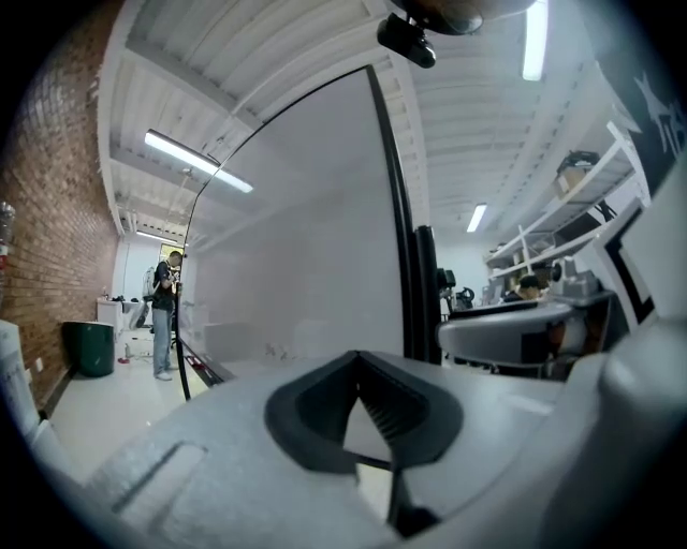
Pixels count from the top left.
Distance, the surface at (415, 261) to the surface at (415, 136) in cm? Format: JSON
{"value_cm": 171.0}

How big is the depth gap between the surface at (409, 154) and the surface at (415, 136) in cm? Format: JSON
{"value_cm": 38.3}

Please report the distance between the lens and the surface at (258, 156). Give it in cm. Format: JSON
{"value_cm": 35.2}

